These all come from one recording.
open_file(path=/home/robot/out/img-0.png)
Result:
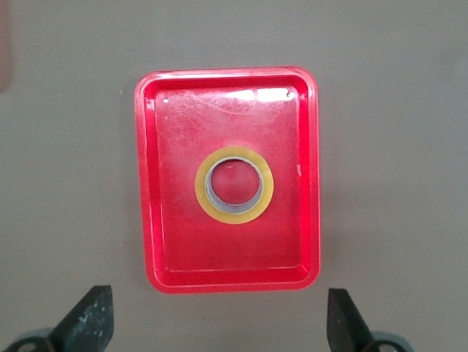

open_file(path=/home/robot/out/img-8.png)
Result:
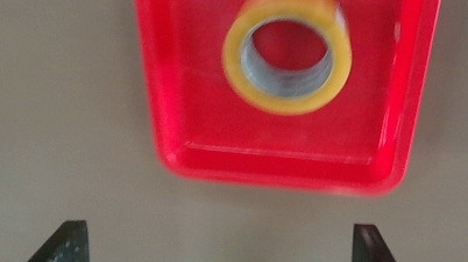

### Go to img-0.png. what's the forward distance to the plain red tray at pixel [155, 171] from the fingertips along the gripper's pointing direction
405 mm

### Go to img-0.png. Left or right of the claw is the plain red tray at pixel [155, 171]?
left

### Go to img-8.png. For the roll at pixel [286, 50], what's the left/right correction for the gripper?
right 46 mm

